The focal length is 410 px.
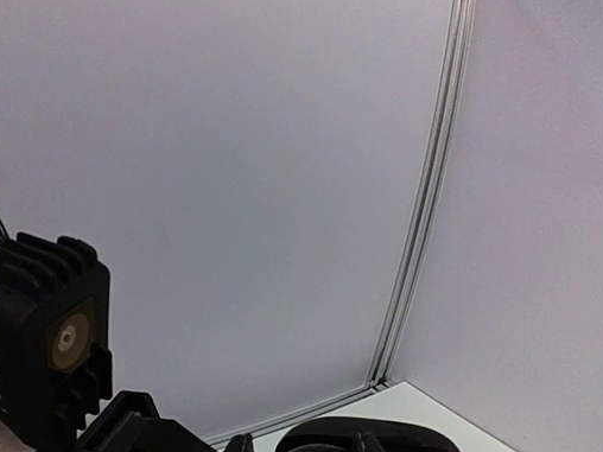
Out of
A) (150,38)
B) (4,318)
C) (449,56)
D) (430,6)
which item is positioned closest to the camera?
(4,318)

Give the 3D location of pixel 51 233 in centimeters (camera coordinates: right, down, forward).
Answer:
(-26.5, 0.5, 37.5)

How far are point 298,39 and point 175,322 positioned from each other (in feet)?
1.315

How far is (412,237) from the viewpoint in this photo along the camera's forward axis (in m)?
0.745

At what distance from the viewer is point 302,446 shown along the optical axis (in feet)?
0.308

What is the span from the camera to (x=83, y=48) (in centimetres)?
34.4

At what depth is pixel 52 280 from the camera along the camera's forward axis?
0.075 metres

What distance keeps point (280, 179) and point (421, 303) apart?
39.7 centimetres

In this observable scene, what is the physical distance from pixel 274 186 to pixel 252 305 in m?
0.172

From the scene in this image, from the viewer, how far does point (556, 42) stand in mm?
532

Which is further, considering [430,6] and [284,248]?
[430,6]

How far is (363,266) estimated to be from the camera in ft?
2.277

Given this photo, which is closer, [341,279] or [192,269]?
[192,269]

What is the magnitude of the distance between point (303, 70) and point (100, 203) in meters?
0.305

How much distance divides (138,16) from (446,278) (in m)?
0.644

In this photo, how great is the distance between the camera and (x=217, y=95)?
45.3 cm

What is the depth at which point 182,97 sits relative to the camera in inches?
16.82

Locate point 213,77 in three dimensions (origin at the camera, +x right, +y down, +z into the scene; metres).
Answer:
(-0.102, -0.172, 0.442)

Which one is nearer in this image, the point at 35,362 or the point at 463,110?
the point at 35,362

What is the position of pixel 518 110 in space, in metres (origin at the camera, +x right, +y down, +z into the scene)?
(0.363, -0.196, 0.598)

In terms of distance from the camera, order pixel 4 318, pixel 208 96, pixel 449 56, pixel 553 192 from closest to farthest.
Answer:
pixel 4 318, pixel 208 96, pixel 553 192, pixel 449 56

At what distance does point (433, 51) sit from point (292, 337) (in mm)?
555

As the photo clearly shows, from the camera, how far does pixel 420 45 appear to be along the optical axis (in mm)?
633
